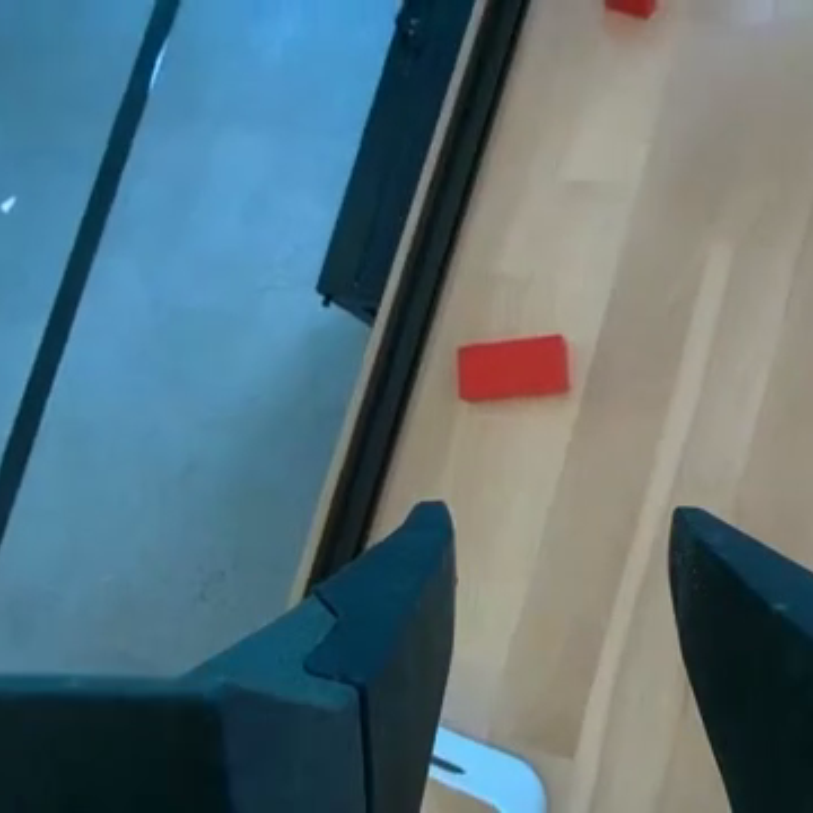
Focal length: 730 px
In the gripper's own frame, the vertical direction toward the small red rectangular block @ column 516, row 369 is down.
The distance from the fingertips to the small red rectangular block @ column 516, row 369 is 30.0 cm.
